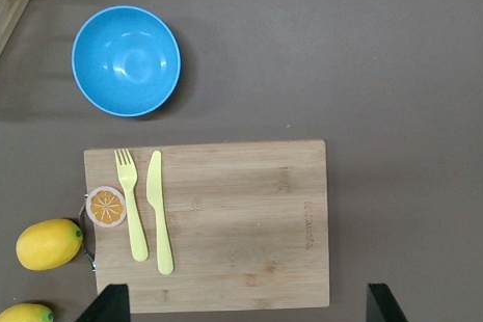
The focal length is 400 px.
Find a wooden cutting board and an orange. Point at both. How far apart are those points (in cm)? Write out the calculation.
Wooden cutting board: at (246, 203), depth ≈ 55.2 cm
Orange: at (106, 203), depth ≈ 55.0 cm
Difference across the image ≈ 19.2 cm
Depth difference = 55.2 − 55.0 = 0.2 cm
Distance = √(difference across the image² + depth difference²) = √(19.2² + 0.2²) = 19.2 cm
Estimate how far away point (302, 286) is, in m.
0.56
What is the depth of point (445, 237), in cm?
57.0
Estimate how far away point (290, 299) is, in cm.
56.7
